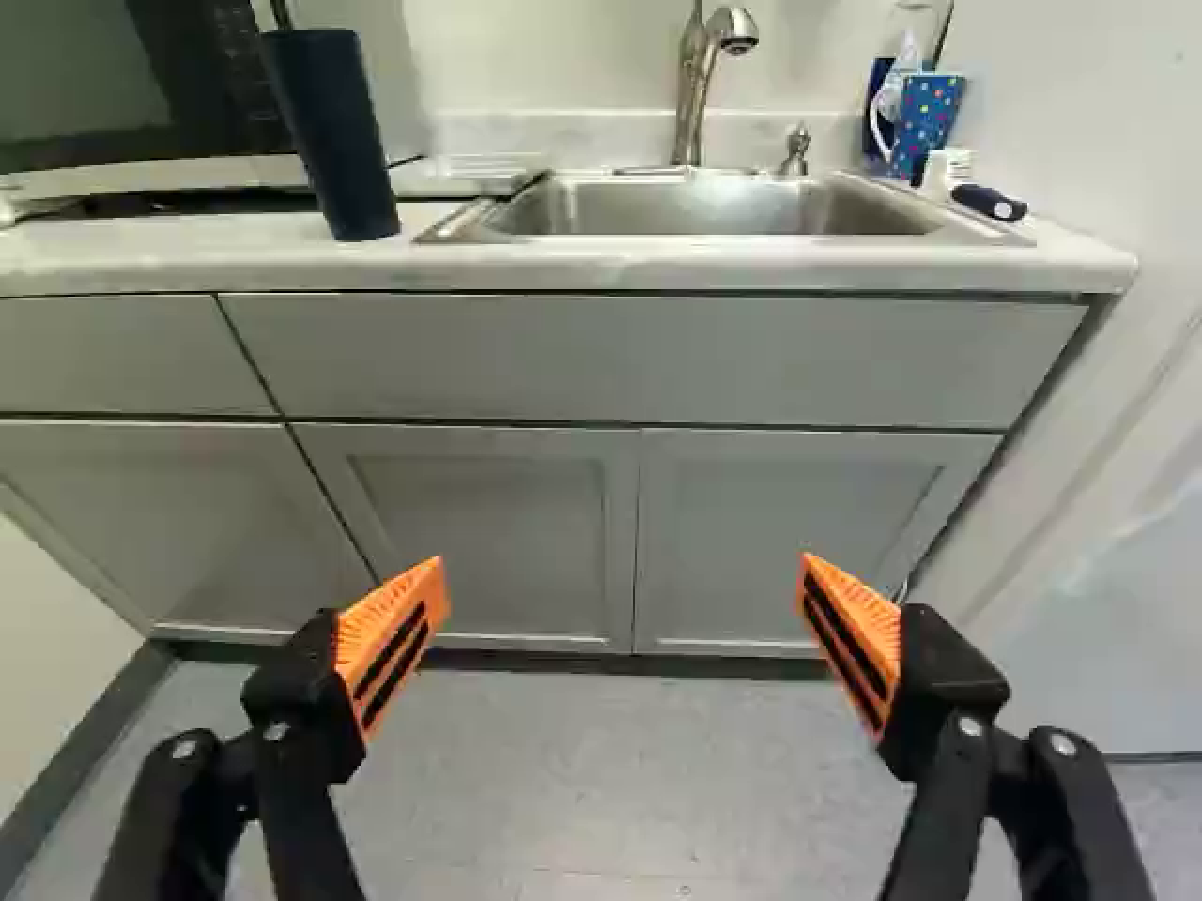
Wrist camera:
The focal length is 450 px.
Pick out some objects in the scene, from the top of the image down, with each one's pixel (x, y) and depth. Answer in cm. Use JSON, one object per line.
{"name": "silver faucet", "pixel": [731, 30], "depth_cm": 54.2}
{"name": "dark blue tumbler", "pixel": [318, 77], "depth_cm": 38.3}
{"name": "blue polka dot mug", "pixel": [930, 102], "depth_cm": 66.5}
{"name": "stainless steel sink", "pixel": [562, 209], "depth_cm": 80.0}
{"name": "gray cabinet", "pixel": [725, 519], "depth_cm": 64.5}
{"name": "gray cabinet", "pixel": [534, 528], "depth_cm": 68.1}
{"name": "gray cabinet", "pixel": [224, 532], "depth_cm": 71.5}

